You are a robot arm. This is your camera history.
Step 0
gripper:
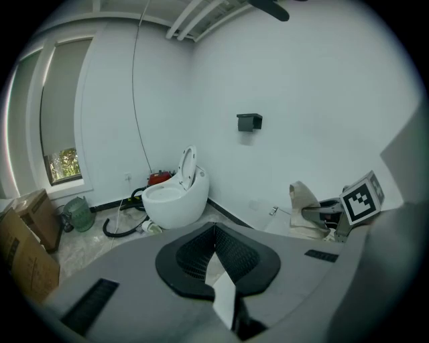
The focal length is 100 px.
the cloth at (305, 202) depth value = 214 mm
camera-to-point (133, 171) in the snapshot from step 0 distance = 1213 mm
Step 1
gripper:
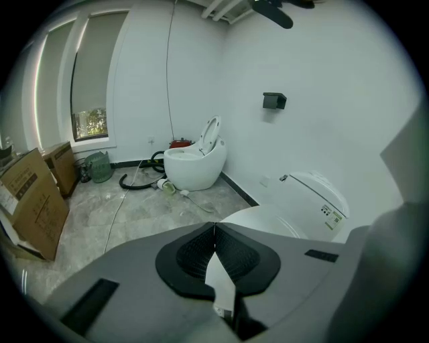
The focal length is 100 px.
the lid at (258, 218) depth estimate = 397 mm
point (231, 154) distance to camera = 1329 mm
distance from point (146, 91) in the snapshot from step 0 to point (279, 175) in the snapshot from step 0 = 1836 mm
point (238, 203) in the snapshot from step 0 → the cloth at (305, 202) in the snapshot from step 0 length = 882 mm
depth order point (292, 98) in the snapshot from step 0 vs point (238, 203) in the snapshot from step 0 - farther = point (238, 203) in the snapshot from step 0
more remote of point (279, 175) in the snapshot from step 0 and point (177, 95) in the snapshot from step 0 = point (177, 95) in the snapshot from step 0
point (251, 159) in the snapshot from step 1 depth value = 1058 mm
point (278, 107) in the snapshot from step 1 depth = 700 mm
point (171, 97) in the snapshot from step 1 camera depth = 1209 mm
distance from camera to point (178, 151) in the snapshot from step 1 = 1189 mm
